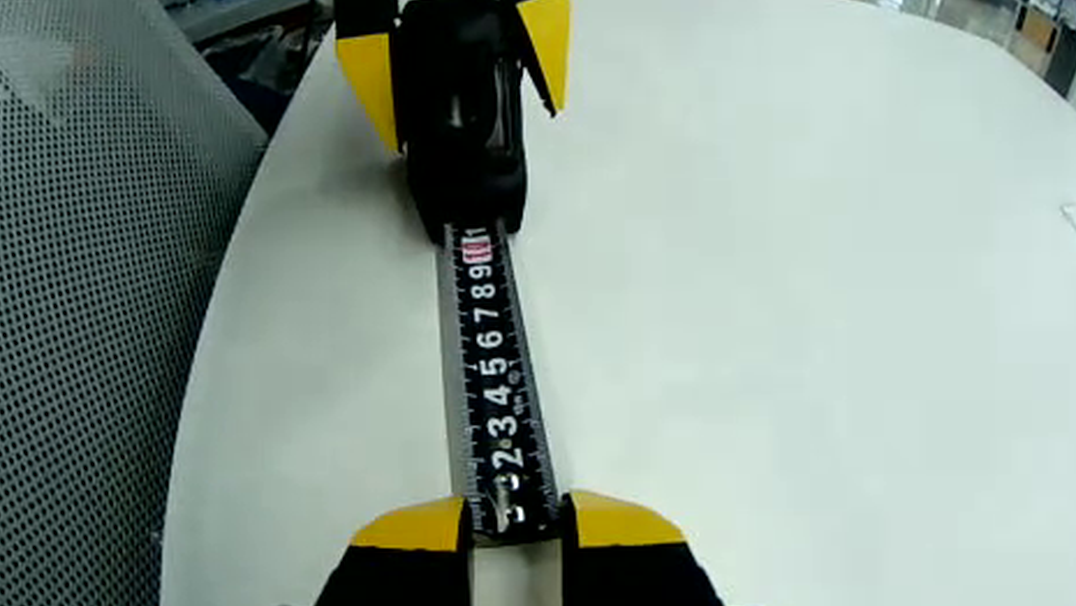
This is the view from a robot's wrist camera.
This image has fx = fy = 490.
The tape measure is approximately 3cm in width.
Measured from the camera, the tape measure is 14cm away.
